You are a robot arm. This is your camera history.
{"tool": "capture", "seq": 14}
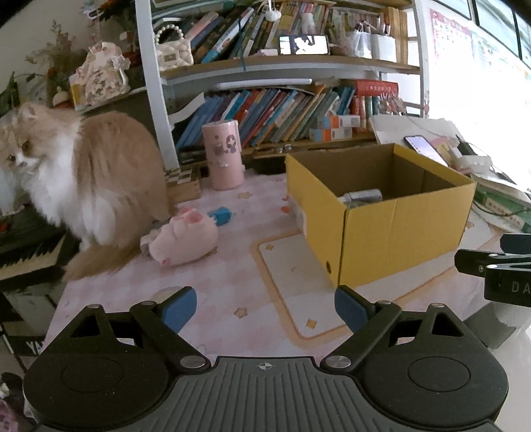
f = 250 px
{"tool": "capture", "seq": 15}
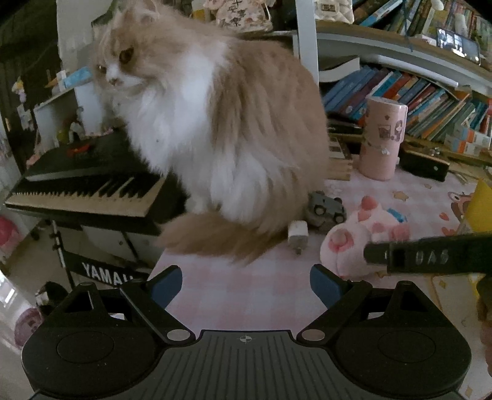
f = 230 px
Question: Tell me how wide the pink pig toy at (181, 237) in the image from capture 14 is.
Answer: 73 mm.

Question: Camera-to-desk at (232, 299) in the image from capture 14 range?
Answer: 304 mm.

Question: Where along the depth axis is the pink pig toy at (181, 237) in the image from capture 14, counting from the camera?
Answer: 335 mm.

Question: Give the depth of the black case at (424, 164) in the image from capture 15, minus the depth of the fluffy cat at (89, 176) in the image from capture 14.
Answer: 74 mm.

